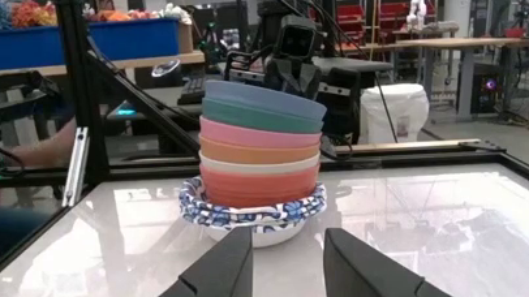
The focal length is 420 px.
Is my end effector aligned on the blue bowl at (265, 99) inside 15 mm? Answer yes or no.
no

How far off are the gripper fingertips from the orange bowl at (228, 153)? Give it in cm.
My estimate: 39.2 cm.

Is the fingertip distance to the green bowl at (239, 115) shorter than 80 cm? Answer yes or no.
yes

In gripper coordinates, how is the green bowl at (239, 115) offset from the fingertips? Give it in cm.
Move 1.9 cm left, 5.0 cm down and 37.9 cm forward.

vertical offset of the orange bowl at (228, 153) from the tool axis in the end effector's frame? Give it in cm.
Go 9.5 cm down.

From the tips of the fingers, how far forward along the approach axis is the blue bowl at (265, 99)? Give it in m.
Looks like 0.382 m.

